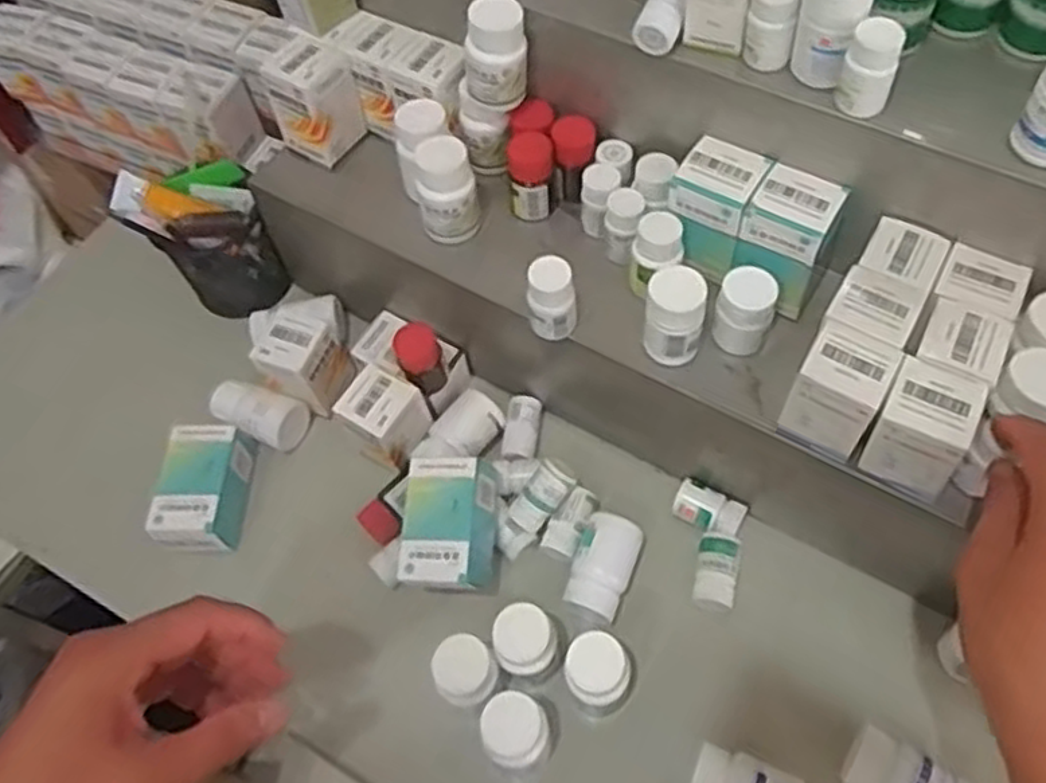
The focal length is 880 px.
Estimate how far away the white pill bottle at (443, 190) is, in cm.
56.1
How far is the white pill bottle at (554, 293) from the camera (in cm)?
51.5
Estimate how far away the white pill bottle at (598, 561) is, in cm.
56.6
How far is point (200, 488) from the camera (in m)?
0.585
